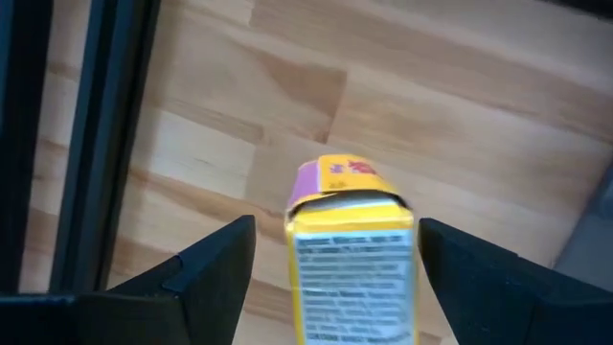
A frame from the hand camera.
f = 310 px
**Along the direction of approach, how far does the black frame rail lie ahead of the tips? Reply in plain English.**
44 mm ahead.

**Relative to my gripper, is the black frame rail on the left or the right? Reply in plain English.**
Looks like left.

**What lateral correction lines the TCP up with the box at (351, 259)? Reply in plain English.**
Maybe 2 mm to the right.

